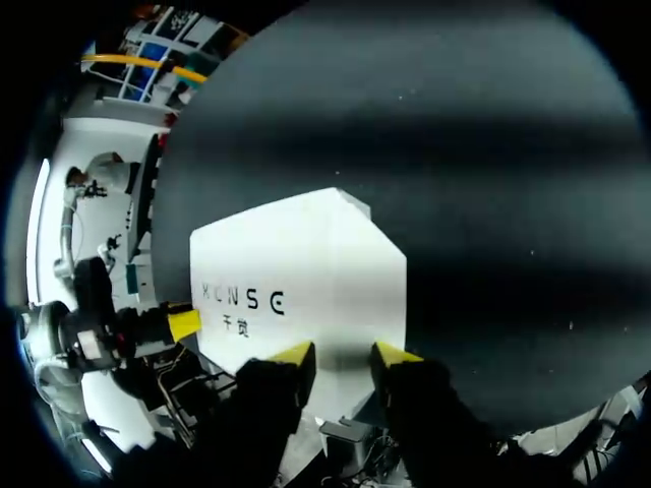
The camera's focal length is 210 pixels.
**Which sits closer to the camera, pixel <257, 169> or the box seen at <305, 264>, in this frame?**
the box seen at <305, 264>

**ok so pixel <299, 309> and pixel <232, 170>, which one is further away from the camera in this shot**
pixel <232, 170>

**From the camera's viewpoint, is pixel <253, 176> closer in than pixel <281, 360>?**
no

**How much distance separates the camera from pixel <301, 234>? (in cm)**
about 12 cm

